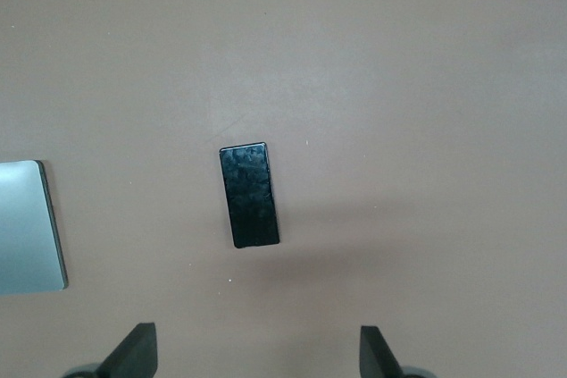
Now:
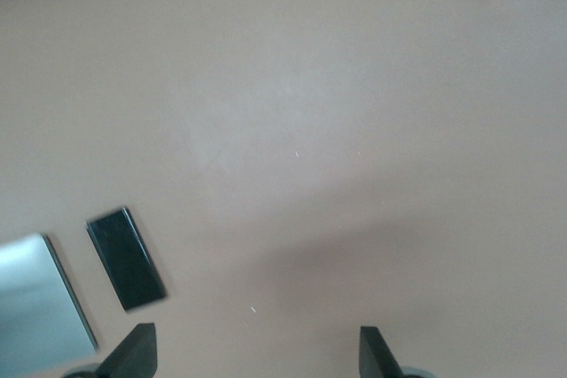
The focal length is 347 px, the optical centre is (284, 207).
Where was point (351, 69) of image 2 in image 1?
[376, 75]
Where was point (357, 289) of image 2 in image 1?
[333, 283]
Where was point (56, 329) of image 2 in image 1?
[29, 258]
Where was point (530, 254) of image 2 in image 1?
[495, 284]
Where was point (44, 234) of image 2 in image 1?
[40, 162]
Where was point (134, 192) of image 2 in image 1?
[141, 141]
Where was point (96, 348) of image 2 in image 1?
[66, 286]
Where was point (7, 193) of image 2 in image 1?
[10, 111]
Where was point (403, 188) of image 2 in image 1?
[397, 197]
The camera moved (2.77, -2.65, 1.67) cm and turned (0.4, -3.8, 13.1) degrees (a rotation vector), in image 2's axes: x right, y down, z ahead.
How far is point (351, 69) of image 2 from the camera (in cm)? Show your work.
Same point in image 1: (376, 75)
Lens distortion: small
Without the rotation = (376, 75) rotated by (-0.4, 3.8, -13.1) degrees = (368, 55)
Parallax in x = 368 - 351 = 17 px
Pixels from centre = 368 - 284 = 84 px
Depth = (focal length × move right - pixels from centre × move ahead) / parallax = (347 × 2.77 - 84 × 1.67) / 17 = (961.19 - 140.28) / 17 = 820.91 / 17 = 48.3 cm
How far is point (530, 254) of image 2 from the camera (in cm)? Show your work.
Same point in image 1: (495, 284)
Lens distortion: small
Without the rotation = (495, 284) rotated by (-0.4, 3.8, -13.1) degrees = (541, 235)
Parallax in y = 235 - 254 = -19 px
Pixels from centre = 235 - 207 = 28 px
Depth = (focal length × move down - pixels from centre × move ahead) / parallax = (347 × (-2.65) - 28 × 1.67) / (-19) = (-919.55 - 46.76) / (-19) = -966.31 / (-19) = 50.9 cm
